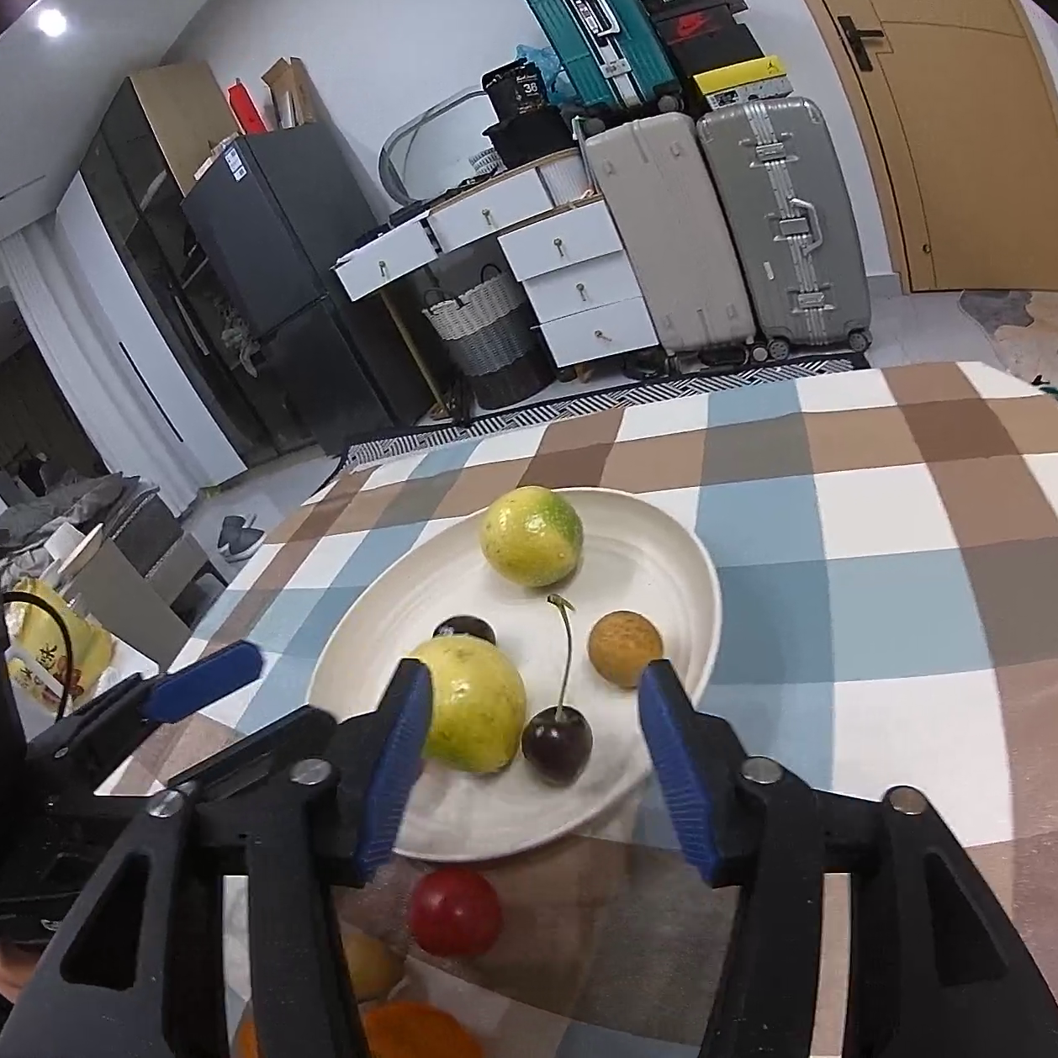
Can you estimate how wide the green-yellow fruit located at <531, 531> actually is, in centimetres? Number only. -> 5
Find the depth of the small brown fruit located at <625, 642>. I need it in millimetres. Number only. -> 181
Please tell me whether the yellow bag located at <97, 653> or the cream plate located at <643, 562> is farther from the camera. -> yellow bag
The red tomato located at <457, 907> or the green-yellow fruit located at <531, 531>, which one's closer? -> red tomato
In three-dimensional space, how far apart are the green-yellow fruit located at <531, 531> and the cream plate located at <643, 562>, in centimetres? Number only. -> 6
